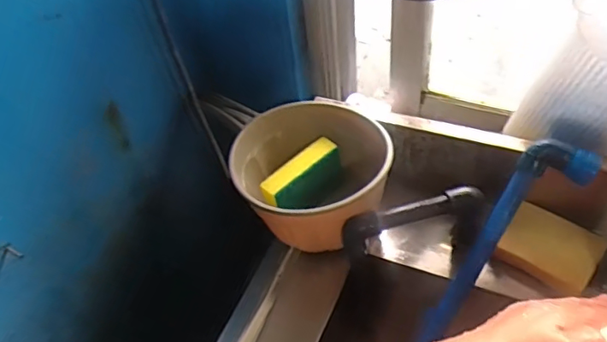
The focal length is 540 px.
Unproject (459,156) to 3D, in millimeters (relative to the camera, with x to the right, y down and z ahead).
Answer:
(180, -17, 617)

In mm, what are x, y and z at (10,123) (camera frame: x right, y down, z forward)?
(-250, -41, 467)

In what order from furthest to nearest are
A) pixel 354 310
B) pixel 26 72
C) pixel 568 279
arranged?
pixel 354 310 > pixel 568 279 > pixel 26 72

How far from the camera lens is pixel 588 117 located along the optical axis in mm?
527

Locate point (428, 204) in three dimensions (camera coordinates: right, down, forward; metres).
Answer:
(0.131, 0.035, 0.558)

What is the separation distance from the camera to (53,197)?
54.7cm

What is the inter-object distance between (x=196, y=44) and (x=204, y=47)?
0.013m

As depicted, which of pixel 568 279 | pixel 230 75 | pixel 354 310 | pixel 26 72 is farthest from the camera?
pixel 230 75

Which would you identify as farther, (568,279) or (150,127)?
(150,127)

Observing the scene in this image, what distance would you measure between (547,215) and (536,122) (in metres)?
0.106

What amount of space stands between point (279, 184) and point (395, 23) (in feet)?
0.853

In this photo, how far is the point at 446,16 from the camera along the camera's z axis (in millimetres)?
656

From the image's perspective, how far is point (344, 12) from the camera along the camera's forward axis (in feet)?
2.248

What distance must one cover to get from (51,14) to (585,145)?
0.540 metres

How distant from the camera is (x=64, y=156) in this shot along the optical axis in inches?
21.29

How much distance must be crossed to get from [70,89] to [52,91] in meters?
0.021

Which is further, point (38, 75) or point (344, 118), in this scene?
point (344, 118)

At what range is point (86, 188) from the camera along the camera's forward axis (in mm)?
580

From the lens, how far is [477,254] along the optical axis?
0.572 m

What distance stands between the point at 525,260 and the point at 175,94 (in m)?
0.445

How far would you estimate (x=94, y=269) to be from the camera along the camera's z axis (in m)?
0.615

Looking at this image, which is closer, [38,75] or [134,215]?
[38,75]

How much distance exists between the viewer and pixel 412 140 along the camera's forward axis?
621mm
